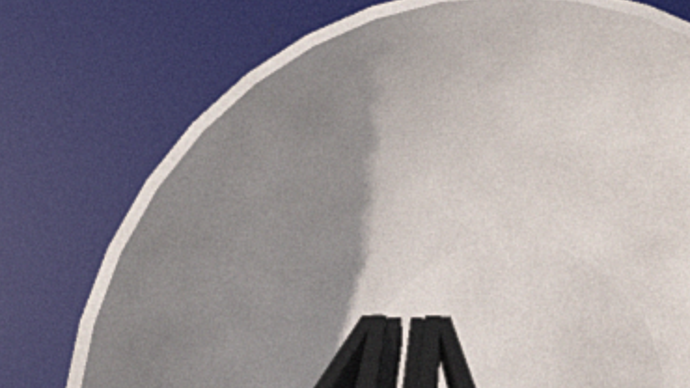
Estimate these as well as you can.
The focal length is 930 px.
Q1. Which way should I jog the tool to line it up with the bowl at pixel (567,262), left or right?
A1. Right.

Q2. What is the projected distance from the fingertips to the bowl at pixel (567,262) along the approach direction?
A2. 94 mm.

